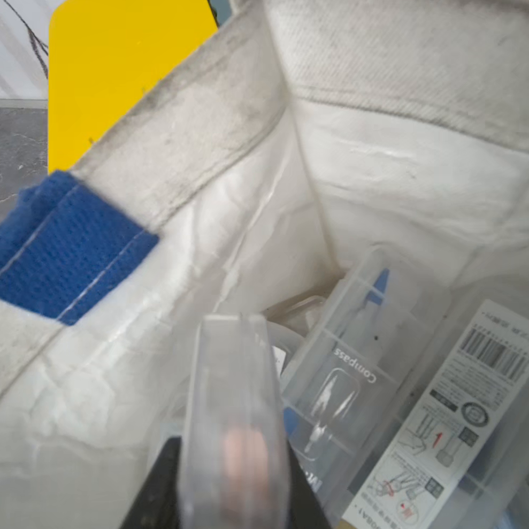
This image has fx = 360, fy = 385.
### Move the jaws to point at the canvas bag at <495, 134>: how far each way? No need to be exact.
right by 6cm, up by 7cm

### What's the along-axis gap between the gripper tips and the canvas bag at <495, 134>? No need to be exact.
approx. 2cm

